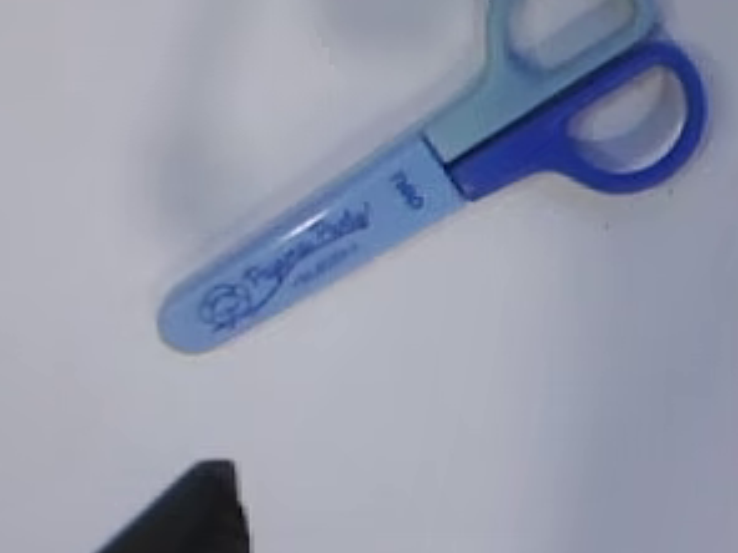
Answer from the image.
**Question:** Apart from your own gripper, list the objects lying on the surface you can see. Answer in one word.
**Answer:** Scissors

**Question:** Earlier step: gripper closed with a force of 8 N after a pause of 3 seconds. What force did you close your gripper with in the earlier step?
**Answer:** 8 N

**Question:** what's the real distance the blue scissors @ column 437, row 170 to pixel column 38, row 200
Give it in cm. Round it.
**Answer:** 8

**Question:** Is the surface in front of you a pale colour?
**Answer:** Yes, it's pale.

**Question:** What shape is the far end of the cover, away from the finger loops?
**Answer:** The end of the cover is rounded.

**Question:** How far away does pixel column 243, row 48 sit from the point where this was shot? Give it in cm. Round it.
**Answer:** 25

